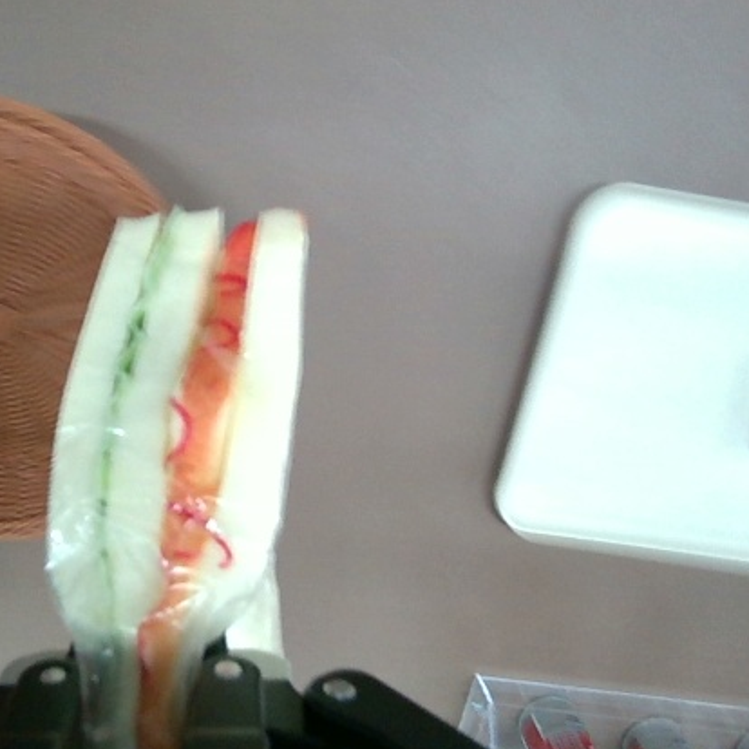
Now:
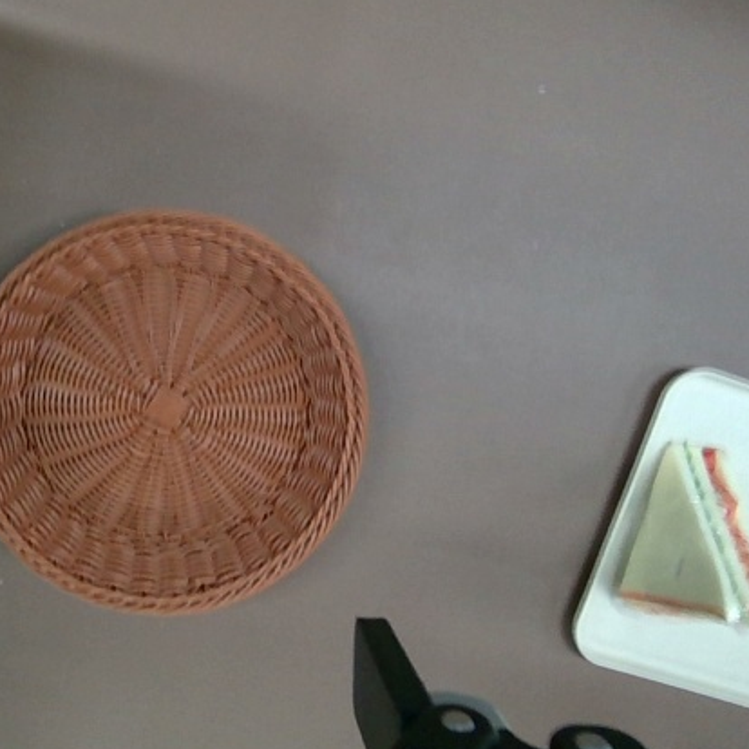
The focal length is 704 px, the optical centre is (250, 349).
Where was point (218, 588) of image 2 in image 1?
hidden
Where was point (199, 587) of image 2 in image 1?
hidden
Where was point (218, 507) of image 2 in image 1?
hidden
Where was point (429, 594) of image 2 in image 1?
[329, 481]
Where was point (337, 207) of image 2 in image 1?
[144, 56]
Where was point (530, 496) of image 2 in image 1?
[430, 362]
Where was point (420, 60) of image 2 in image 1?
out of view
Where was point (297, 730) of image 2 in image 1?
hidden
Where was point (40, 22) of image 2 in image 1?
out of view
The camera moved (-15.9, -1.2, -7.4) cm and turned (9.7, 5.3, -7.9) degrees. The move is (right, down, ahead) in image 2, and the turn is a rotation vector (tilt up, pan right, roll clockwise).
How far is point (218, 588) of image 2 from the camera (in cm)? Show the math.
Match in image 1: hidden, so can't triangulate
Depth ≈ 52.9 cm
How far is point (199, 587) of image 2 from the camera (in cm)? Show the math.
Match in image 1: hidden, so can't triangulate
Depth ≈ 53.4 cm
